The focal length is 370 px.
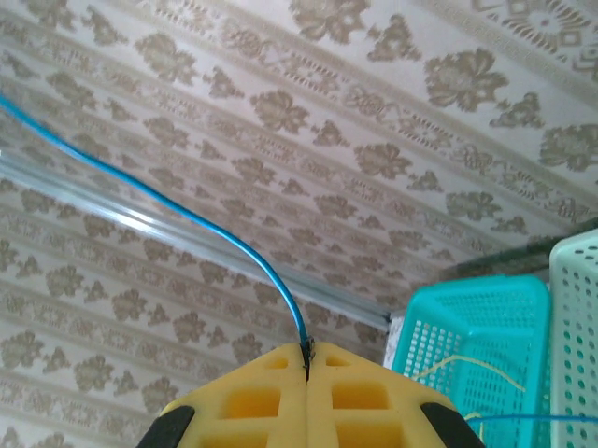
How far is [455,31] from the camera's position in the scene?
28.5 centimetres

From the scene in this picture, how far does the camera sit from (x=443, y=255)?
602 mm

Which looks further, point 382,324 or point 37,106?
point 382,324

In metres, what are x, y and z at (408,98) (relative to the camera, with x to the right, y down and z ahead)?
(0.104, -0.122, 0.353)

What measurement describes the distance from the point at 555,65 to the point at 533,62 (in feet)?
0.056

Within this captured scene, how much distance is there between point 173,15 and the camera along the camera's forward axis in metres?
0.346

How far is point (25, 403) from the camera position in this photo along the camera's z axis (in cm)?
65.6

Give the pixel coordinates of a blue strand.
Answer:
(235,241)

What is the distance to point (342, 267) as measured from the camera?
2.538ft

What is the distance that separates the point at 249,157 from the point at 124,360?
0.513 m

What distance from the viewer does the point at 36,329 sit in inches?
27.57

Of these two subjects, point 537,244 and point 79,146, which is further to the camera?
point 79,146

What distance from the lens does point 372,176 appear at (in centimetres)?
47.8

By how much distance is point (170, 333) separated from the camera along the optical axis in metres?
0.775

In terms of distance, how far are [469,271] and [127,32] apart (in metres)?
0.599

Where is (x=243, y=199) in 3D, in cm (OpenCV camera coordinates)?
(-10.1, -4.2, 63.4)

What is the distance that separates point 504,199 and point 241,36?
1.145 ft

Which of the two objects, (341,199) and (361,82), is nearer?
(361,82)
